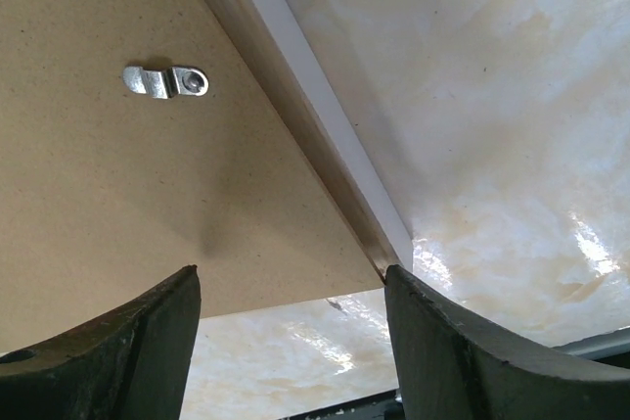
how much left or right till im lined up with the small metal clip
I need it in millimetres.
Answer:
28 left
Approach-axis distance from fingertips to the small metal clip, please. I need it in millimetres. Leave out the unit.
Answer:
12
